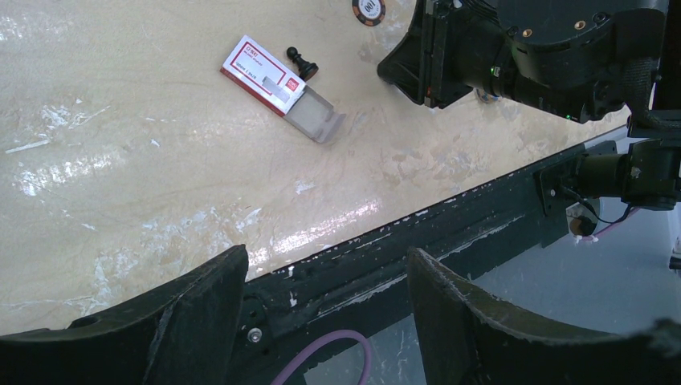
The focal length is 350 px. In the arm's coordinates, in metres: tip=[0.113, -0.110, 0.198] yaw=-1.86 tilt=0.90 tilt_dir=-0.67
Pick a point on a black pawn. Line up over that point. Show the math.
Black pawn: at (308, 68)
Where the gripper would land: (248, 215)
Offset right in the image ≈ 0.052 m
Offset up in the image ≈ 0.138 m
Image right, in the arm's axes = (cos(yaw), sin(yaw)) = (cos(-1.86), sin(-1.86)) = (-0.285, -0.958)
Image up, in the arm's axes = (-sin(yaw), cos(yaw)) = (0.958, -0.285)
Move = offset right × image right + offset up × image up = 0.052 × (-0.285, -0.958) + 0.138 × (0.958, -0.285) = (0.117, -0.089) m
Goal = tip + move = (0.113, -0.110) + (0.117, -0.089) = (0.230, -0.199) m
Length of the move = √(0.117² + (-0.089)²) = 0.147 m
Lined up before the move (within 0.02 m)? 0.147 ≥ 0.02, so no
